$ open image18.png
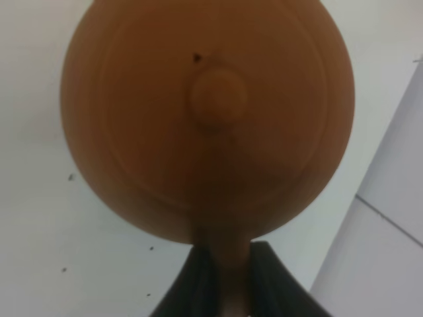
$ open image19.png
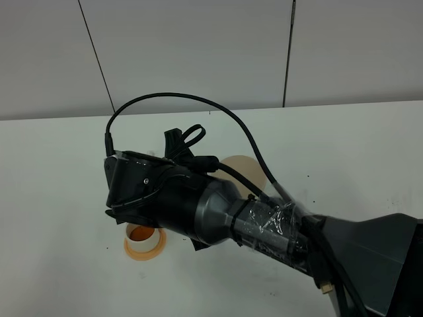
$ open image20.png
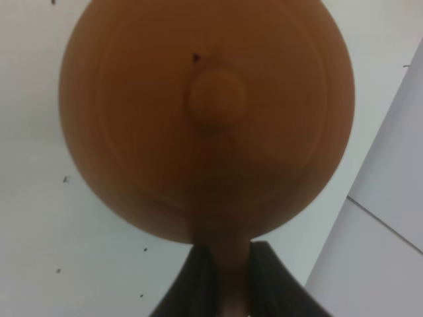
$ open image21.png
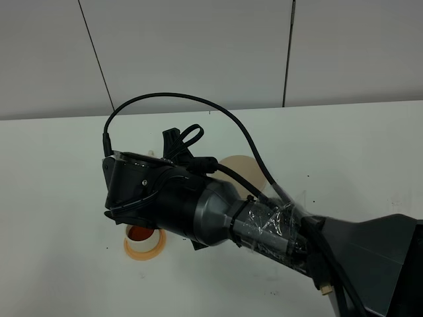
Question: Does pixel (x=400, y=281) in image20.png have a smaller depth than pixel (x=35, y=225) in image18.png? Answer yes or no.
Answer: No.

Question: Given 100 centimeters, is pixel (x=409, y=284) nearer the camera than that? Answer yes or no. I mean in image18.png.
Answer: Yes.

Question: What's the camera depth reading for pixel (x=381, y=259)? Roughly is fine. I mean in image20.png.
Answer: 49 centimeters.

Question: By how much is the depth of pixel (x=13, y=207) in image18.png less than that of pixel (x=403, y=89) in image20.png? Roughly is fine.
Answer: 23 centimeters.

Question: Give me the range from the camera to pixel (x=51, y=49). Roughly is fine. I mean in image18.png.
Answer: 19 centimeters.

